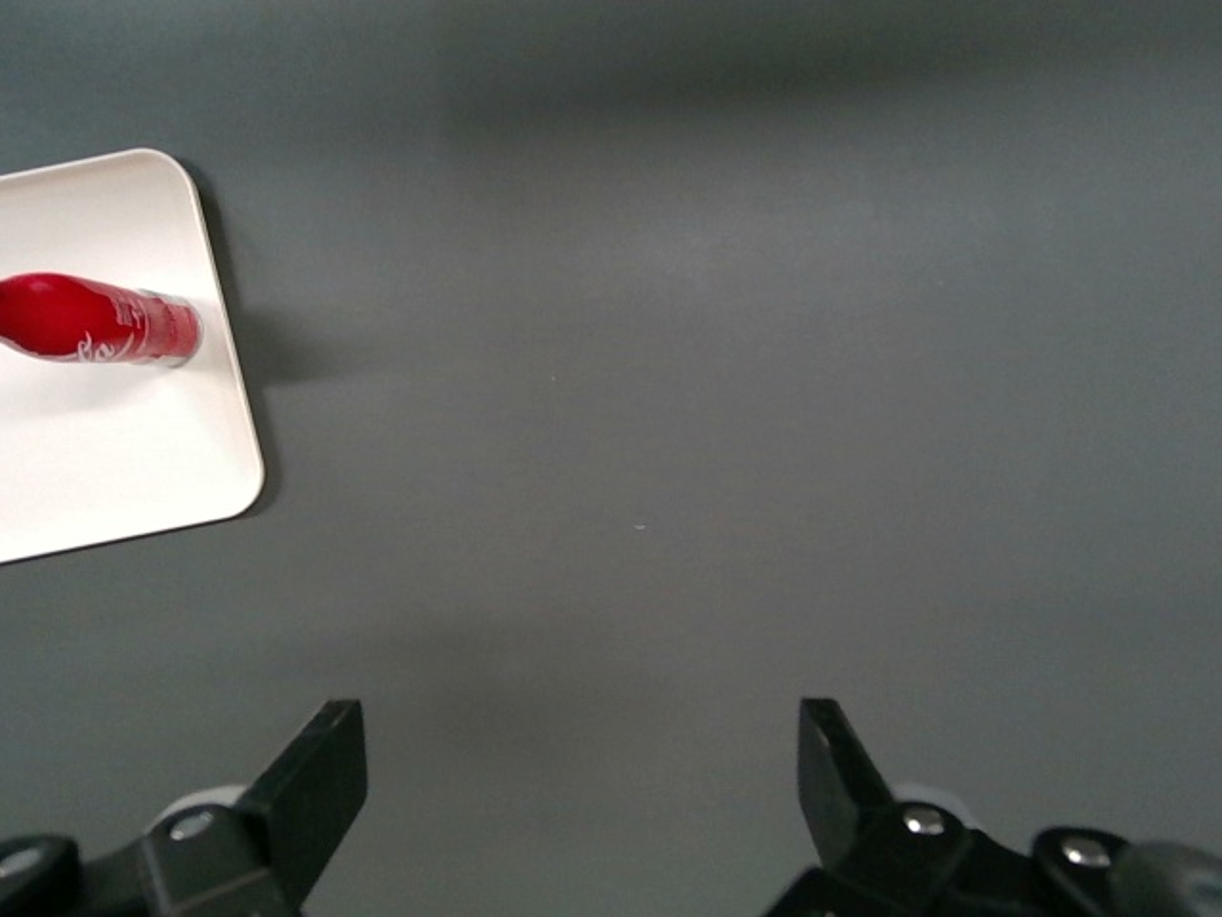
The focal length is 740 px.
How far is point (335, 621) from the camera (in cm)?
55.1
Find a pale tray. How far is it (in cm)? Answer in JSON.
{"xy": [117, 449], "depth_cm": 53.7}
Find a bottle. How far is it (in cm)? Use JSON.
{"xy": [58, 316], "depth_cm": 41.2}
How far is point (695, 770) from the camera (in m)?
0.566
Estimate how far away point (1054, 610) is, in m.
0.561
